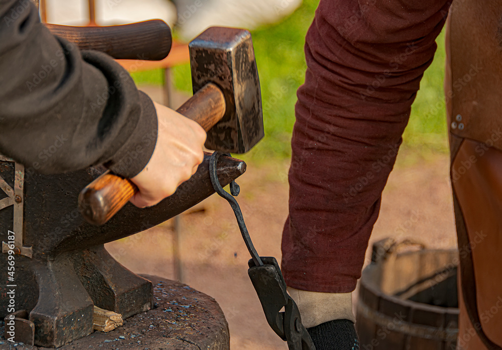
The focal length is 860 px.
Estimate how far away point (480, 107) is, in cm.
113.6
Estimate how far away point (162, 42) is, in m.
1.134
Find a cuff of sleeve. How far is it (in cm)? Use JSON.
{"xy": [137, 142], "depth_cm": 90.0}
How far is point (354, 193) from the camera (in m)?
1.148
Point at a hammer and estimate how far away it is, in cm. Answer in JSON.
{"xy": [206, 108], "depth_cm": 104.3}
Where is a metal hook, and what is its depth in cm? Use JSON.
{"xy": [233, 205], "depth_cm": 106.5}
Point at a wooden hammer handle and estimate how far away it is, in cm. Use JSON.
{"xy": [124, 188], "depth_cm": 91.8}
